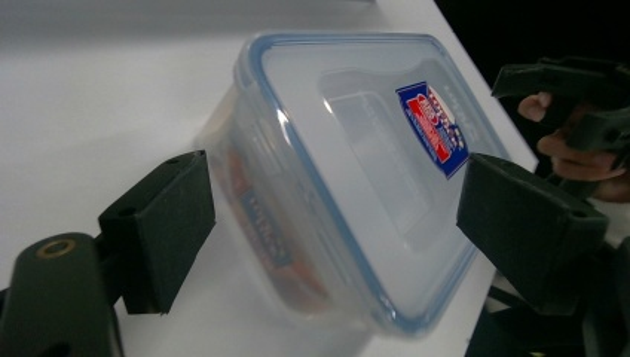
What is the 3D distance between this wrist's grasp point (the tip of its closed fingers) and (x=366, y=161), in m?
0.023

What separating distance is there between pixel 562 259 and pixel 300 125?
3.18 inches

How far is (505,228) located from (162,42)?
180 mm

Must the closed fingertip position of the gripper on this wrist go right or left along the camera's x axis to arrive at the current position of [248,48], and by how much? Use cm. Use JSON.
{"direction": "left", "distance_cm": 2.7}

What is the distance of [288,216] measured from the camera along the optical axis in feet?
0.384

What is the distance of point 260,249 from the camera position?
5.79 inches

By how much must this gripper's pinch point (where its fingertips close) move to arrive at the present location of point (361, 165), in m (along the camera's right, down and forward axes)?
(0.013, 0.000, 0.015)

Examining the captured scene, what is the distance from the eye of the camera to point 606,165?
25.9 centimetres

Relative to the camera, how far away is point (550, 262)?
0.237ft

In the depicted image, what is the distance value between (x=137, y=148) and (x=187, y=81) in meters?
0.051

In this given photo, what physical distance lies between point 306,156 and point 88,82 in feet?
0.350

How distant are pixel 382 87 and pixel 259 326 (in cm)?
12.4

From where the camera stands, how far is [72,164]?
123 mm

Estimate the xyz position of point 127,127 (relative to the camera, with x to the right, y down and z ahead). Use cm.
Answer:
(-8.3, -2.3, 14.2)

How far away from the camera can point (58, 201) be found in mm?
116

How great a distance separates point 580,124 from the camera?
22.5cm

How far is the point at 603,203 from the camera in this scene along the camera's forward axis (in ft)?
0.962

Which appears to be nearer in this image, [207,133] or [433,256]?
[433,256]

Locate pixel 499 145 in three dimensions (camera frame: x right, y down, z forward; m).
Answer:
(0.134, -0.024, 0.233)

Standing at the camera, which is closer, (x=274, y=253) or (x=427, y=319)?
(x=427, y=319)

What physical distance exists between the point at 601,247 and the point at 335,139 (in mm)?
80

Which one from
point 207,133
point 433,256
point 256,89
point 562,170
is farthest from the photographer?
point 562,170

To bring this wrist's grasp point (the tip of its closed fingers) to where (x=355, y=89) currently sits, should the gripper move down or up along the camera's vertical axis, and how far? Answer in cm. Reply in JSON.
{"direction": "up", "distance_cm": 3.4}

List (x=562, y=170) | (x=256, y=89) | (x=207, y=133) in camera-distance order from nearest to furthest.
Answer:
(x=256, y=89) < (x=207, y=133) < (x=562, y=170)

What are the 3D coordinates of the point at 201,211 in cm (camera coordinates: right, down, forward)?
(-3.5, 1.0, 9.9)

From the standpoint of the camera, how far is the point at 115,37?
0.510ft
